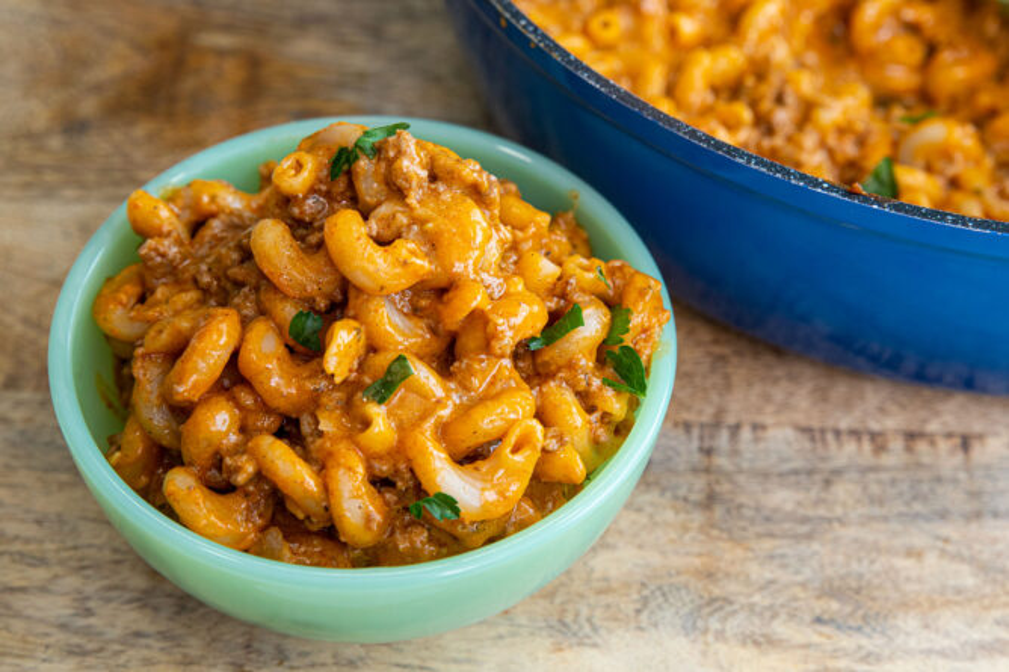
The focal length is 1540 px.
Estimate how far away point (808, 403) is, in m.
0.402
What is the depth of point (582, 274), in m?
0.337
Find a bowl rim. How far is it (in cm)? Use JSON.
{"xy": [351, 577], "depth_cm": 29.9}
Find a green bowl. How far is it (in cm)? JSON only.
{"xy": [343, 588], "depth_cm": 29.8}
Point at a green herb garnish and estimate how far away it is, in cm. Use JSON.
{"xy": [363, 147], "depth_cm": 32.5}
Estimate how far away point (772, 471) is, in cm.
38.7
